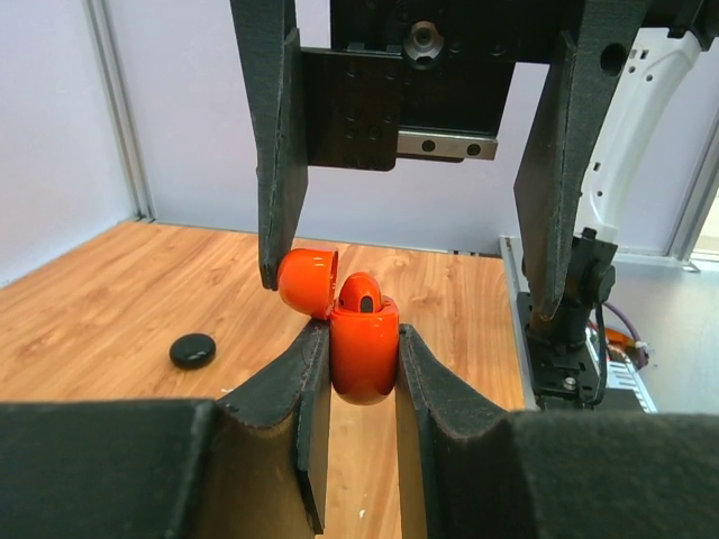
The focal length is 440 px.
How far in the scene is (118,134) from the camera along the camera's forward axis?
0.836 m

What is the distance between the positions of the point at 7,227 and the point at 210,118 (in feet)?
1.212

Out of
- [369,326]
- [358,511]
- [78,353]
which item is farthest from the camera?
[78,353]

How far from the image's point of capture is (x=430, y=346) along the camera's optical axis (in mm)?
521

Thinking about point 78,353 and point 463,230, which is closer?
point 78,353

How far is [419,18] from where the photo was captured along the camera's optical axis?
158mm

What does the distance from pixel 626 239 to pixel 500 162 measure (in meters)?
0.263

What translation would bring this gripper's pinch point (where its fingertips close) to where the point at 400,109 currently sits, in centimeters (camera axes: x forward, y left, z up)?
(3.4, -1.5, 8.7)

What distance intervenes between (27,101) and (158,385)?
1.709ft

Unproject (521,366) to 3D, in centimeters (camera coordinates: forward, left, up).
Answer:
(49.3, -17.5, -10.5)

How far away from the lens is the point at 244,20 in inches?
5.40

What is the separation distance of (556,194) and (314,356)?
0.089 metres

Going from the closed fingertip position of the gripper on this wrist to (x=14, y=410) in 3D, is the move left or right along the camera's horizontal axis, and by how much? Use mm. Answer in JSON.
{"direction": "left", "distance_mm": 27}

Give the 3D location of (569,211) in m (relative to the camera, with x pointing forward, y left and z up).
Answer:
(0.134, -0.062, 0.019)

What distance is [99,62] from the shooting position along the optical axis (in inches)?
30.54

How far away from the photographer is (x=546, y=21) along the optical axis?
0.489ft

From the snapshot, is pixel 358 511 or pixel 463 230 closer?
pixel 358 511

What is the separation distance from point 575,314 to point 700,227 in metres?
0.417

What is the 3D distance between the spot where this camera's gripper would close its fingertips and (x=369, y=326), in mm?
32

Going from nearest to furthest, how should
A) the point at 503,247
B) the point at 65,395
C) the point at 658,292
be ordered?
the point at 65,395, the point at 658,292, the point at 503,247

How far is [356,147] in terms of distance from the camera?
0.188 m

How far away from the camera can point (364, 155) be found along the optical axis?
19.1 centimetres

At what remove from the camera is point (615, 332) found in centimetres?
53.4

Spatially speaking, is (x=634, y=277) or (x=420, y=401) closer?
(x=420, y=401)

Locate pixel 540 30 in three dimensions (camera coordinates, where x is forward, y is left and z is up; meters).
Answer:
(0.151, -0.061, 0.085)

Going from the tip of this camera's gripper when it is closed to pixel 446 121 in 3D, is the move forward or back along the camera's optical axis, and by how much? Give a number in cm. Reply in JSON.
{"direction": "forward", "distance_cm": 3.7}

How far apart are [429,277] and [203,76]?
539 millimetres
